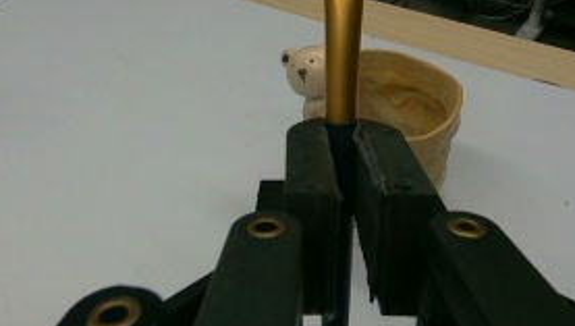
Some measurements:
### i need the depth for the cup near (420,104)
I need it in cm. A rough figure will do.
Approx. 25cm.

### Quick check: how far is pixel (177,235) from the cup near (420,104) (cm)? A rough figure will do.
Approx. 16cm.

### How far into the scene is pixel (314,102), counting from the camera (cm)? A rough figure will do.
Approx. 21cm.

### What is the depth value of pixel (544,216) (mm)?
Approx. 250mm.

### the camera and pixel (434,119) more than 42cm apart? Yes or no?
No.

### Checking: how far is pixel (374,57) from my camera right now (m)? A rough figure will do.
Approx. 0.24m.

